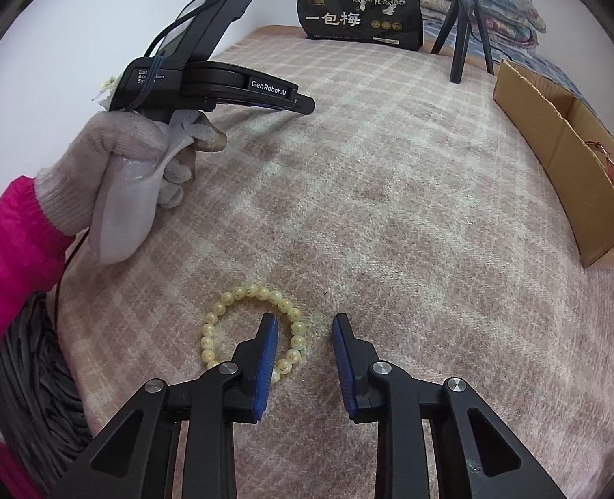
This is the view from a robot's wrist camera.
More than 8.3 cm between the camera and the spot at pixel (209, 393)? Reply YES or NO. NO
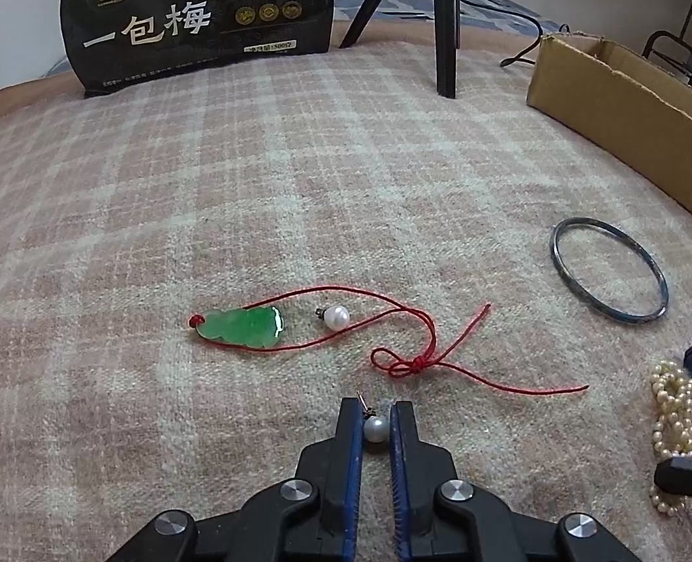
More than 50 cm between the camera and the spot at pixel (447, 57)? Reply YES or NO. NO
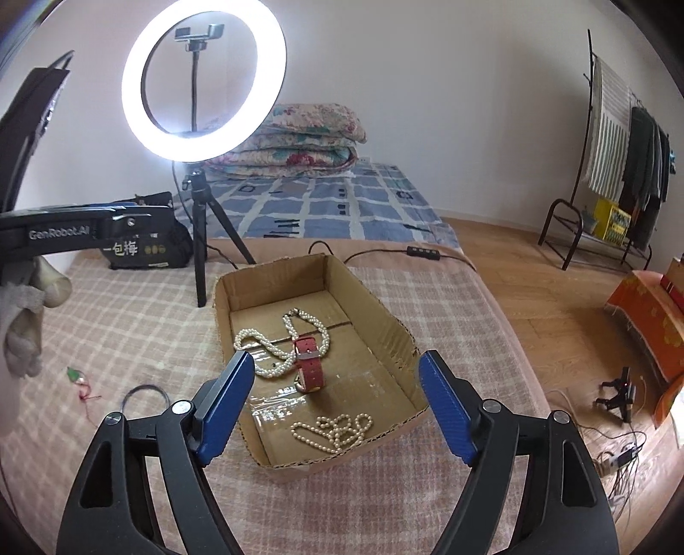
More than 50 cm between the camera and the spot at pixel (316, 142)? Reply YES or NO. YES
